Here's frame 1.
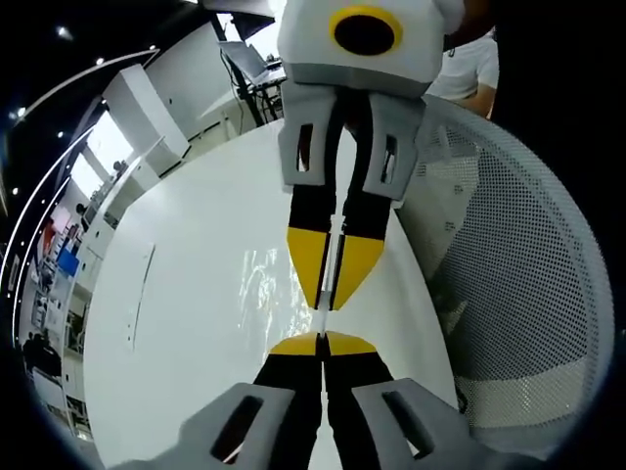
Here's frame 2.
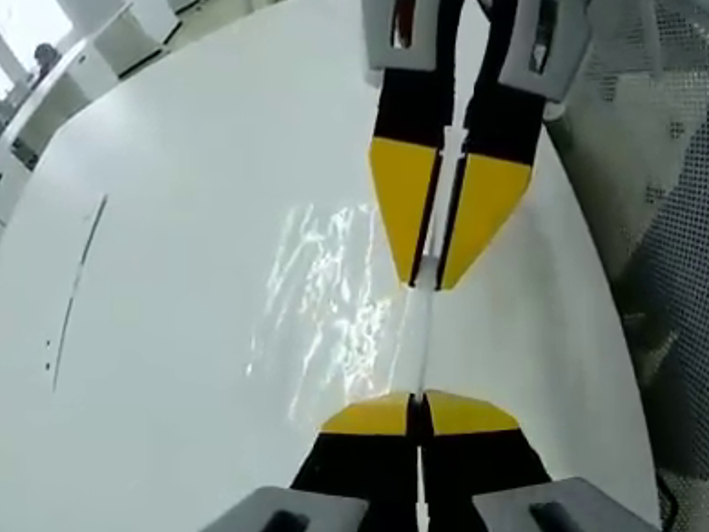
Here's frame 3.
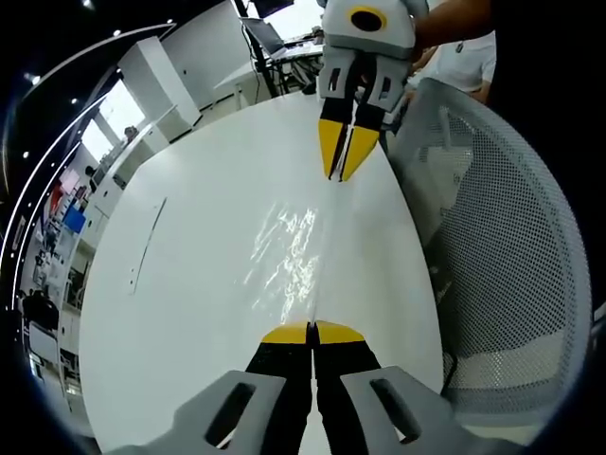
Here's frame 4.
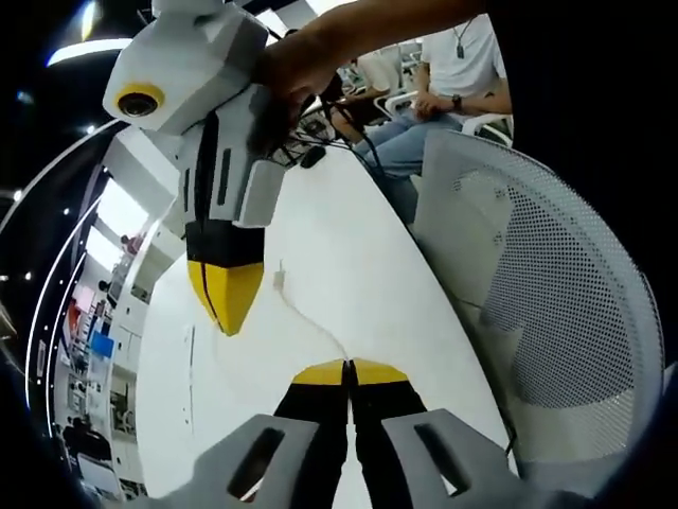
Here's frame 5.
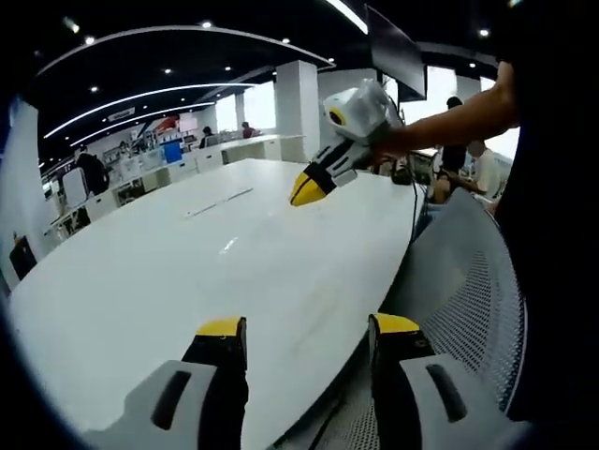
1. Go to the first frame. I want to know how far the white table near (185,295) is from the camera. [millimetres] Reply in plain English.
The white table near (185,295) lies at roughly 312 mm from the camera.
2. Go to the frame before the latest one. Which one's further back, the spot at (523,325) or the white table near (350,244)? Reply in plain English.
Out of the spot at (523,325) and the white table near (350,244), the one further from the camera is the white table near (350,244).
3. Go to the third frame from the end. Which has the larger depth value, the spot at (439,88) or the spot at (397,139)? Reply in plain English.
In terms of distance to the camera, between the spot at (439,88) and the spot at (397,139) the larger belongs to the spot at (397,139).
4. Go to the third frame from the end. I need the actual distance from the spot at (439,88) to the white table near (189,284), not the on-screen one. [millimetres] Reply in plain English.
The spot at (439,88) and the white table near (189,284) sit about 507 mm from each other.
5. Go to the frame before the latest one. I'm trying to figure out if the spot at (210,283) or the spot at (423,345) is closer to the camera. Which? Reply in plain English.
Checking the spot at (210,283) against the spot at (423,345), the one with less depth is the spot at (210,283).
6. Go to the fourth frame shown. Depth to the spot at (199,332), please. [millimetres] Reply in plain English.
The picture puts the spot at (199,332) at a depth of 468 mm.
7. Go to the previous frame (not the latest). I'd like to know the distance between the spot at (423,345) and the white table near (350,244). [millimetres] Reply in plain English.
A straight line from the spot at (423,345) to the white table near (350,244) would be 215 mm long.
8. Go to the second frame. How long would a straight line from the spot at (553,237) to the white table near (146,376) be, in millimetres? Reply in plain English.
Straight-line distance, the spot at (553,237) to the white table near (146,376): 363 mm.
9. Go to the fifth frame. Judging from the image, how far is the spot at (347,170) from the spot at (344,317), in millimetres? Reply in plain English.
Straight-line distance, the spot at (347,170) to the spot at (344,317): 201 mm.
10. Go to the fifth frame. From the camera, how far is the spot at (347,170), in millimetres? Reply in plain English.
Looking through the camera, the spot at (347,170) is about 250 mm away.
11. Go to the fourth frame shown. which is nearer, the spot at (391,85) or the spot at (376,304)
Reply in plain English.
The nearer to the camera, of the spot at (391,85) and the spot at (376,304), is the spot at (376,304).
